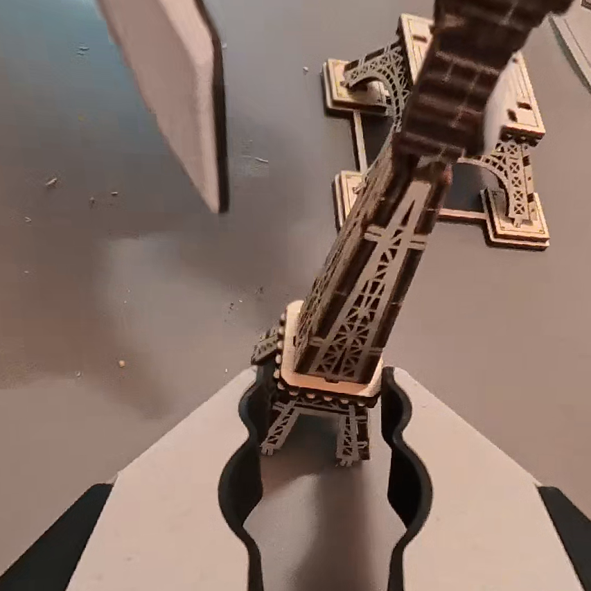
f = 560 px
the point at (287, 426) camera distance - 5.8 inches
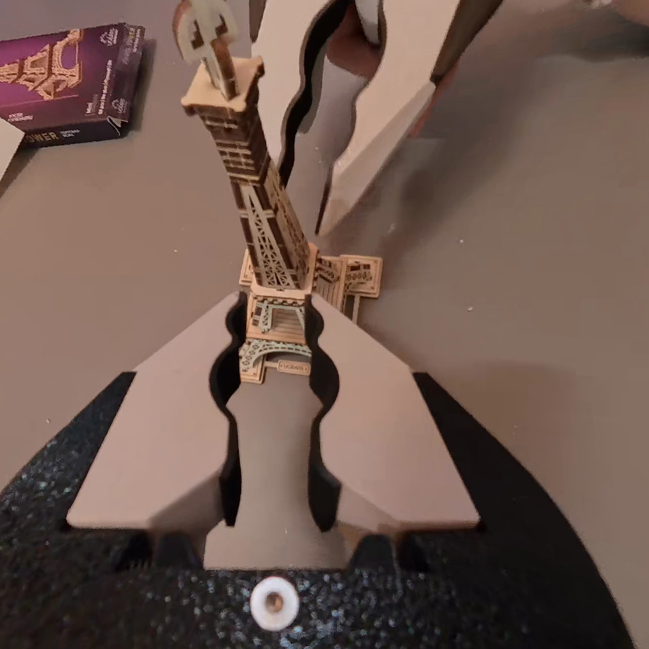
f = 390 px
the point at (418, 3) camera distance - 5.5 inches
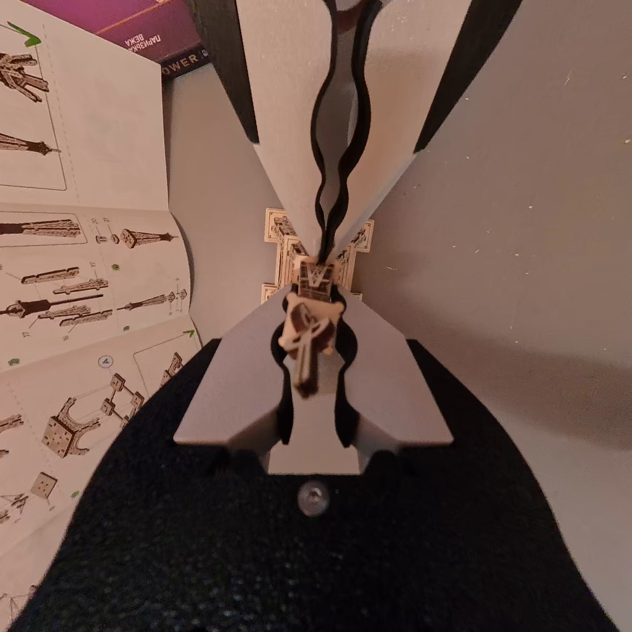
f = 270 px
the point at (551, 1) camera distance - 6.8 inches
